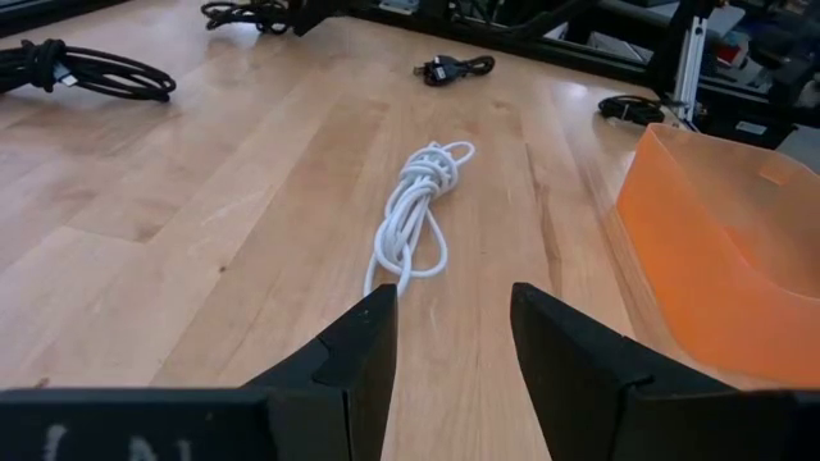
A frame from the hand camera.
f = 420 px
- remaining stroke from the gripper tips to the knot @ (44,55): 21.4cm.
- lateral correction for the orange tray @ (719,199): Right.
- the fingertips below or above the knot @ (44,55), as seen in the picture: Below.
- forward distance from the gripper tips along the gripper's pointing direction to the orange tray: 23.4cm.
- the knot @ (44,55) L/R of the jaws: Left.
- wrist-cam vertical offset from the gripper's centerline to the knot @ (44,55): Up: 7.5cm.
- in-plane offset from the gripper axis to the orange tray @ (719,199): Right: 24.2cm, down: 3.3cm.
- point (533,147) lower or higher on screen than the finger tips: Higher.
